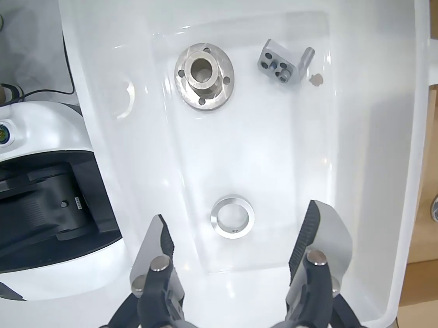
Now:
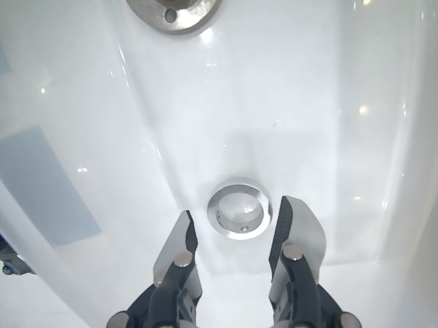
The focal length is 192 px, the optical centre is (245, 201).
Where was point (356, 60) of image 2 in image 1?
[304, 130]
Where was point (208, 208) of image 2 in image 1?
[210, 216]
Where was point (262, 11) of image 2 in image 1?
[253, 103]
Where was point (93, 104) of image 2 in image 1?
[141, 143]
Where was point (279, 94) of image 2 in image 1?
[261, 147]
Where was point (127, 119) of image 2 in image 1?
[163, 155]
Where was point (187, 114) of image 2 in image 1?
[203, 155]
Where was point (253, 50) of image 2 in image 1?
[247, 122]
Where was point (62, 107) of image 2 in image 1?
[116, 143]
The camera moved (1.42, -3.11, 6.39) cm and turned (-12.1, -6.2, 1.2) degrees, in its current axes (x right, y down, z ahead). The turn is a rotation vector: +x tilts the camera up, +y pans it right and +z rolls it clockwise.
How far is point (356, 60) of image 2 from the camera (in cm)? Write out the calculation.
In image 1: (304, 130)
Lens distortion: too large to triangulate
Depth by eye ≈ 10.3 cm
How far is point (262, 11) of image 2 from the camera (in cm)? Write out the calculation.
In image 1: (253, 103)
Lens distortion: too large to triangulate
Depth by eye ≈ 9.5 cm
